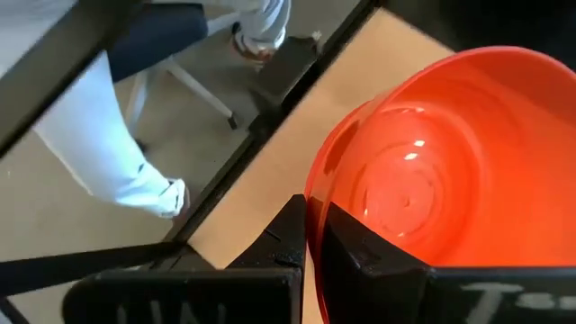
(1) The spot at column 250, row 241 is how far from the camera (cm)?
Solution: 17.0 centimeters
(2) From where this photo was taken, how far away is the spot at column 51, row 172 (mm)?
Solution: 1044 millimeters
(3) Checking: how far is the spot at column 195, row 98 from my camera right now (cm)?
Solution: 102.8 centimeters
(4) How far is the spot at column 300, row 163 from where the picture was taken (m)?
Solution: 0.174 meters
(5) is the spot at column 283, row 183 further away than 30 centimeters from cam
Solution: no
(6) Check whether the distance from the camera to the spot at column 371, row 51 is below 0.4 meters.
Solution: yes
